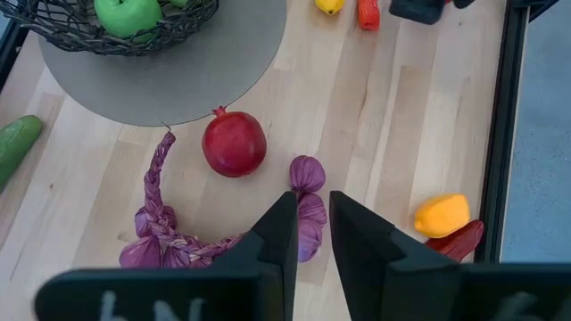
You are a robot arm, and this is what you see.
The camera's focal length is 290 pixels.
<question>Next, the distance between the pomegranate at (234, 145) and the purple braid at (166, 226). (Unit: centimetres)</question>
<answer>around 12.5 cm</answer>
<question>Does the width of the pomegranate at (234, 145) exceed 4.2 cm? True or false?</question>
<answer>true</answer>
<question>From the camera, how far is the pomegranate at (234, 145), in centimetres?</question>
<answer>around 33.5 cm</answer>
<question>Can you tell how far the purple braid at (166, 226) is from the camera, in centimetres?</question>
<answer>around 33.6 cm</answer>
